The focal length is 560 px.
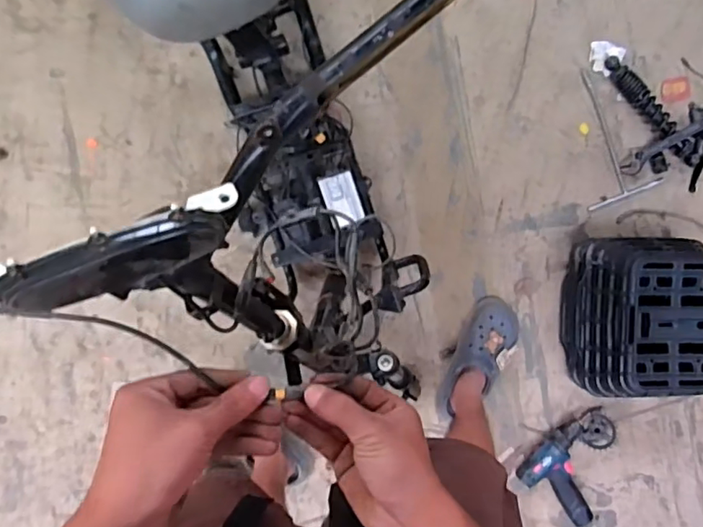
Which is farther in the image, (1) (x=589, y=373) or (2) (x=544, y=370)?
(2) (x=544, y=370)

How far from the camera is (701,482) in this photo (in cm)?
117.4

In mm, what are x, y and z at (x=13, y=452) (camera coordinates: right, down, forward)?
(-692, 395, 1269)

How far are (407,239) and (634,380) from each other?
1.754 ft

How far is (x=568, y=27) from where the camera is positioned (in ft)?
3.835

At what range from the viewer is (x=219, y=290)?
0.463m

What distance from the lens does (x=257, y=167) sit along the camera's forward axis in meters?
0.402

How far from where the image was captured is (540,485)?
1.199m

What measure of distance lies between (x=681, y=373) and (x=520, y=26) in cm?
77.8

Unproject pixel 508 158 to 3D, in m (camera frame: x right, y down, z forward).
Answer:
(0.342, -0.226, 1.188)

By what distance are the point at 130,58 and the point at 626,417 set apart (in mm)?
1304

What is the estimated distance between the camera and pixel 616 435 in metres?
1.158

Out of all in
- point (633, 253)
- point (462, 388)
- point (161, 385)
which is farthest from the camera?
point (462, 388)

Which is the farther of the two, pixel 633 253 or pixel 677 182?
pixel 677 182

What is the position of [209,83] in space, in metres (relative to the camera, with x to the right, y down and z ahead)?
(-0.282, -0.366, 1.217)

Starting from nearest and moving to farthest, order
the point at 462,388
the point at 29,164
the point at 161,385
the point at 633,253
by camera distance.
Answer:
the point at 161,385 < the point at 633,253 < the point at 462,388 < the point at 29,164

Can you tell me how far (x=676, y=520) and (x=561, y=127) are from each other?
3.040 feet

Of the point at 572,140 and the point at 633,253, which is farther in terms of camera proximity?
the point at 572,140

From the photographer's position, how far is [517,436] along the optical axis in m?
1.184

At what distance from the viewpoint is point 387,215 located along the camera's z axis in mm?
1217

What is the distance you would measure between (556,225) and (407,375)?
0.481 metres

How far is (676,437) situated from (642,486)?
135 mm

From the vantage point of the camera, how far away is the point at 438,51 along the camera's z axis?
3.872ft
